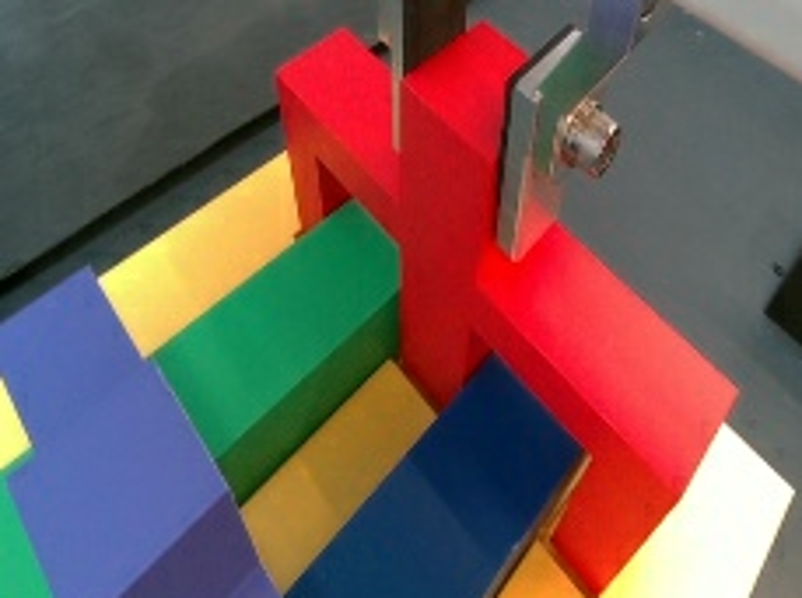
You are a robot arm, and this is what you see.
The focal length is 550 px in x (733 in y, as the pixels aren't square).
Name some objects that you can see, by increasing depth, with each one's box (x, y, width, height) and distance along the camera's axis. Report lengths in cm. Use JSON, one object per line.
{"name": "dark blue block", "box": [0, 269, 144, 175], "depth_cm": 15.2}
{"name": "green block", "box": [154, 203, 245, 297], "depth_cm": 17.1}
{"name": "yellow board", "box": [102, 154, 196, 199], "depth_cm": 22.3}

